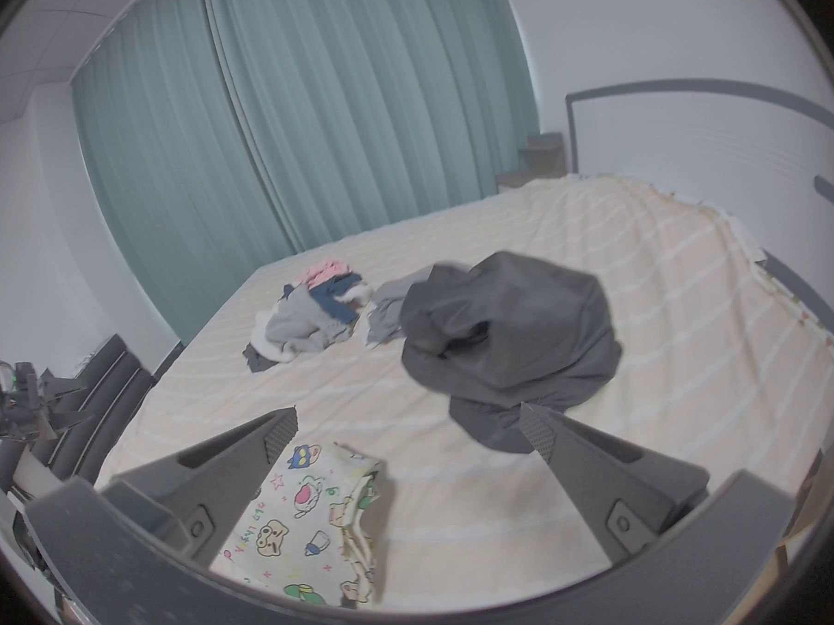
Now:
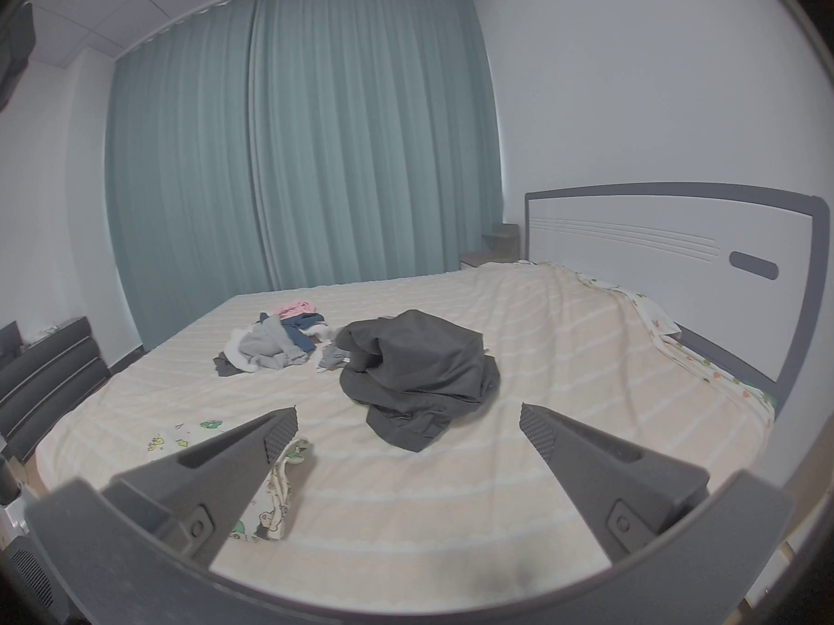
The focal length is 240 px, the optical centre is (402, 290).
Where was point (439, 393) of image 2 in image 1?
[565, 376]
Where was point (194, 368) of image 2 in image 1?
[225, 366]
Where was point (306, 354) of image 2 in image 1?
[348, 327]
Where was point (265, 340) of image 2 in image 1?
[295, 320]
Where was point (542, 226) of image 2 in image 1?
[592, 131]
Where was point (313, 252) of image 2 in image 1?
[330, 201]
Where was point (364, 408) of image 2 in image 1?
[443, 397]
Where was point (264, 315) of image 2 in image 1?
[289, 288]
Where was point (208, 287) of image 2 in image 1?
[229, 266]
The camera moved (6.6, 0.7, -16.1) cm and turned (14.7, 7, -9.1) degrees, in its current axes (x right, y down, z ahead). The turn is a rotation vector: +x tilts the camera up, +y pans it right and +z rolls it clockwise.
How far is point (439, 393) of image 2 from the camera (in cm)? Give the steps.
In image 1: (565, 376)
Lens distortion: too large to triangulate
Depth by eye ≈ 36.3 cm
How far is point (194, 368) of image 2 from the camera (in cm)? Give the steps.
In image 1: (225, 366)
Lens distortion: too large to triangulate
Depth by eye ≈ 61.1 cm
